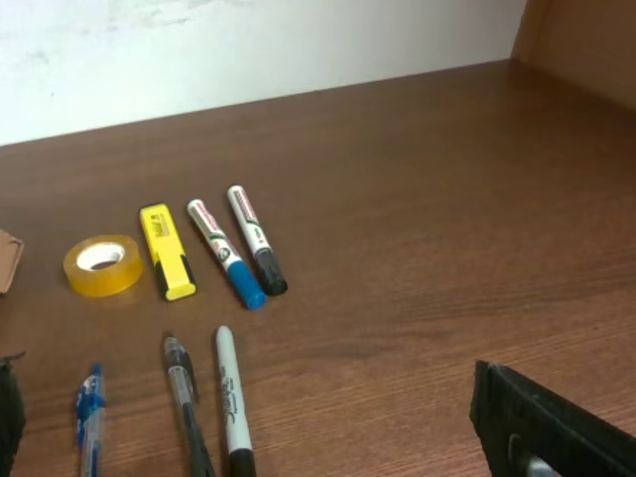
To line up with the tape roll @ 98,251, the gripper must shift left.
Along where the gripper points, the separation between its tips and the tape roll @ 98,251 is 25.2 cm.
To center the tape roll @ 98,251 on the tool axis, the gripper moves 12.3 cm to the left and 10.8 cm down.
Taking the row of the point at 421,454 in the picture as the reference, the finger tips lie above it.
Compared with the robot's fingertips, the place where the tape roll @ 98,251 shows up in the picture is higher.
